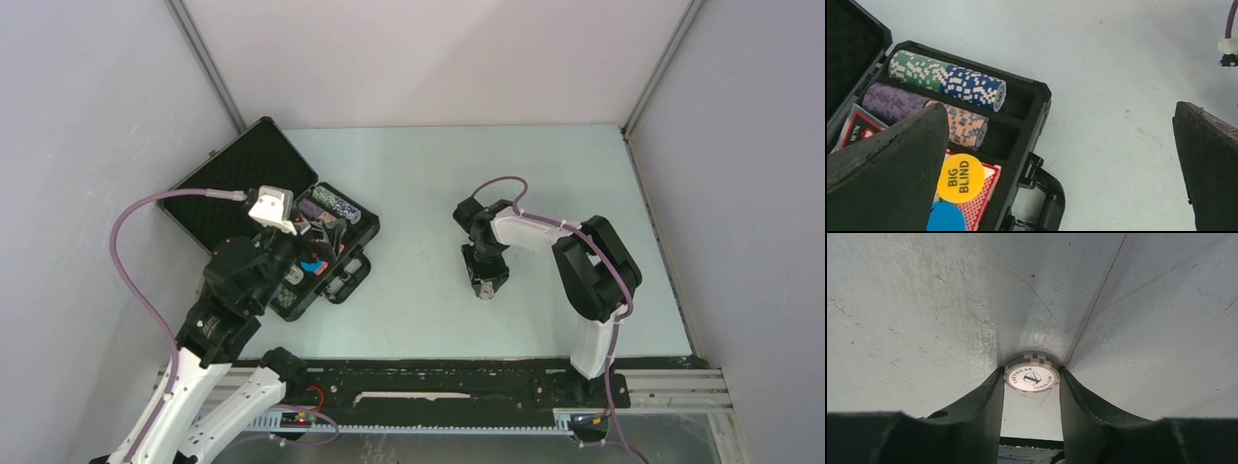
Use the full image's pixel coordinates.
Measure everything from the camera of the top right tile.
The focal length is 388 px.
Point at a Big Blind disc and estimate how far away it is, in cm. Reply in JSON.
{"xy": [960, 177], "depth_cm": 38.7}
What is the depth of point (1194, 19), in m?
0.635
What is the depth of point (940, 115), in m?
0.142
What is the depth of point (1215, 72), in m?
0.577
